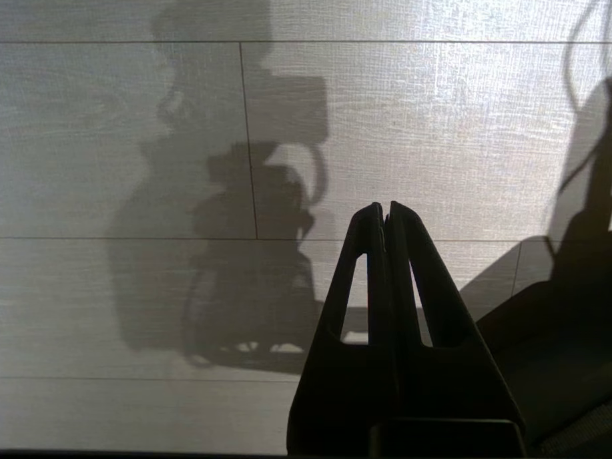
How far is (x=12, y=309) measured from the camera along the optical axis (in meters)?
0.543

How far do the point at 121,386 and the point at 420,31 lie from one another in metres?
0.535

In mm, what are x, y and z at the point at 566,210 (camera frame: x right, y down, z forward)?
(264, -19, 417)

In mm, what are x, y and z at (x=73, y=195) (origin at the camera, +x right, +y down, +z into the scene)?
(-237, -35, 472)

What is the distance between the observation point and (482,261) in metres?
0.449

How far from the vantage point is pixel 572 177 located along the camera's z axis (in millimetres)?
404

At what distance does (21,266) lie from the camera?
516mm

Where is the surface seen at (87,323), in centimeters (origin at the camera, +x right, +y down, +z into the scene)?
(-25.5, 11.0, 53.7)

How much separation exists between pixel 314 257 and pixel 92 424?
398 millimetres

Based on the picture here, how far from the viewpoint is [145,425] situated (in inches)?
23.43

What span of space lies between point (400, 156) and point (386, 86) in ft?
0.218

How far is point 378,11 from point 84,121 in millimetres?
293

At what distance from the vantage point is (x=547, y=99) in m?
0.380

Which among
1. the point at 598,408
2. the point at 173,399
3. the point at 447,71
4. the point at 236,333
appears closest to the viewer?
the point at 598,408

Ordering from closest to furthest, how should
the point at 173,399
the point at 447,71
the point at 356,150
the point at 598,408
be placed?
the point at 598,408 → the point at 447,71 → the point at 356,150 → the point at 173,399

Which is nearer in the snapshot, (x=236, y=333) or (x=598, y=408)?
(x=598, y=408)

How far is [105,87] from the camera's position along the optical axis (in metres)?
0.424

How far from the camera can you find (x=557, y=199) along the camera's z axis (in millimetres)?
414

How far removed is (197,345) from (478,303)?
1.084 feet

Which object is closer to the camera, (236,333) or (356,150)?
(356,150)

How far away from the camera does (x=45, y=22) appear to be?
16.05 inches

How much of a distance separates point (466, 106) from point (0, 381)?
0.652m
